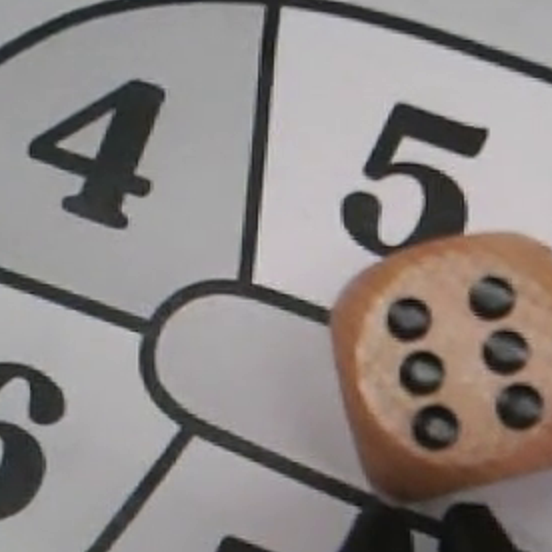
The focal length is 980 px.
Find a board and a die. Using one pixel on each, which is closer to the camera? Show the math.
Board: at (59, 465), depth ≈ 14.5 cm
Die: at (459, 341), depth ≈ 11.4 cm
Depths: 11.4 < 14.5
Answer: die
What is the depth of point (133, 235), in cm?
14.9
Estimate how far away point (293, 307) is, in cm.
14.6
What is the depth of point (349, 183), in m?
0.148
